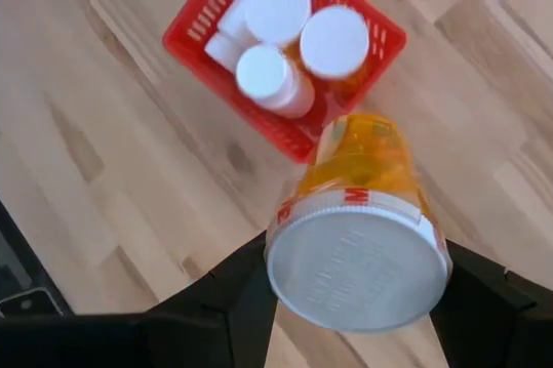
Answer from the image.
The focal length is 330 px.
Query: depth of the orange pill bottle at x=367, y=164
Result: about 90 mm
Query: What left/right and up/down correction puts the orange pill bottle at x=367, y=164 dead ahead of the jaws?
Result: 2 mm right / 29 mm up
